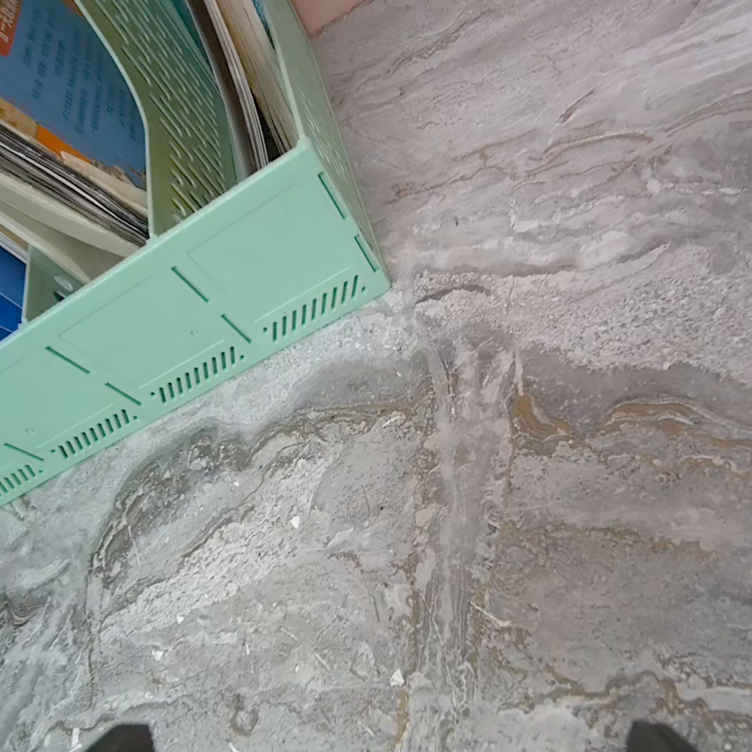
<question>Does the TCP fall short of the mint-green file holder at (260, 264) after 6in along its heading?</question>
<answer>yep</answer>
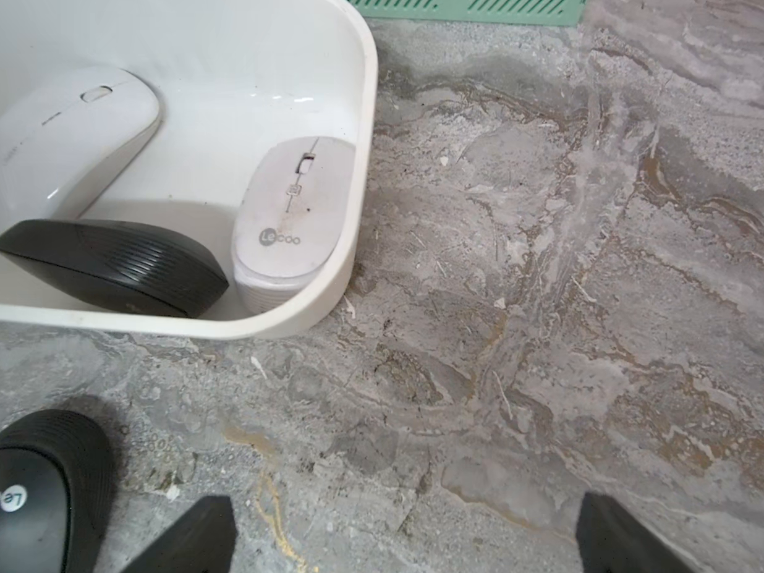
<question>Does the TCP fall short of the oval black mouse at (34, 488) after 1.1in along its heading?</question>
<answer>yep</answer>
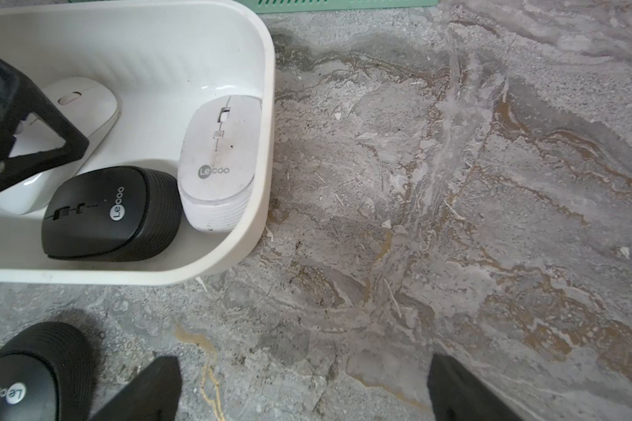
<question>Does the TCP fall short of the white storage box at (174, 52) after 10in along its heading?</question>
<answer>nope</answer>
